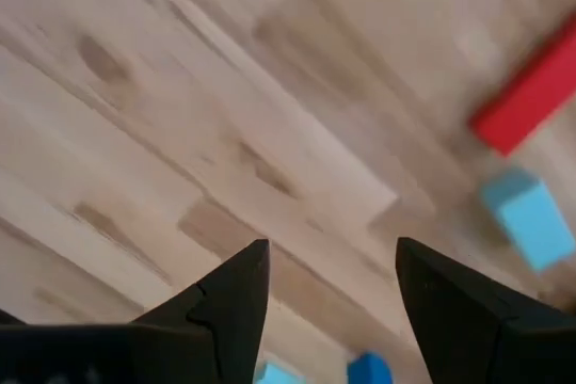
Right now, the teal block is 167 millimetres from the gripper tips.
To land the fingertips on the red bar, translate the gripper 130 millimetres to the right, 51 millimetres up and 109 millimetres forward.
